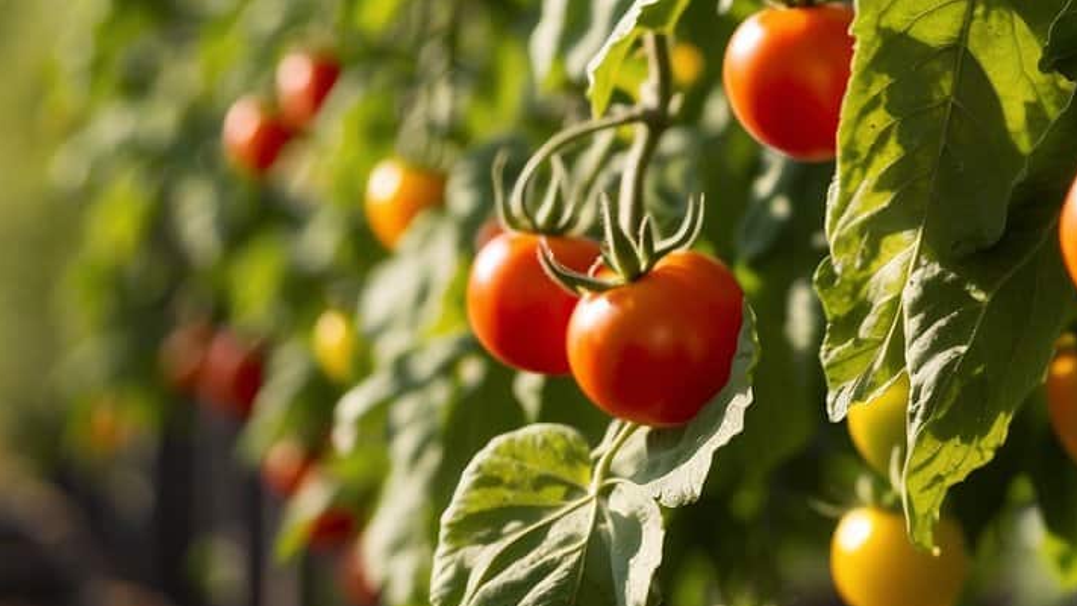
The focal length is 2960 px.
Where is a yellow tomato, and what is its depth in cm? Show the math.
Position in the image: (895, 568)
Edge pixels: (829, 547), (961, 591)
Apparent size = √((961 − 829)² + (591 − 547)²) = 139 px
True size ≈ 4.9 cm
Distance from the camera = focal length × true size / apparent size = 2960 × 4.9 / 139 = 104.3 cm
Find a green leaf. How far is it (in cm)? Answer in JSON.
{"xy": [942, 90], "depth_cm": 81.5}
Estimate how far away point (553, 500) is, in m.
0.906
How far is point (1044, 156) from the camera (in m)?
0.825
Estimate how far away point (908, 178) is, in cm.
81.2
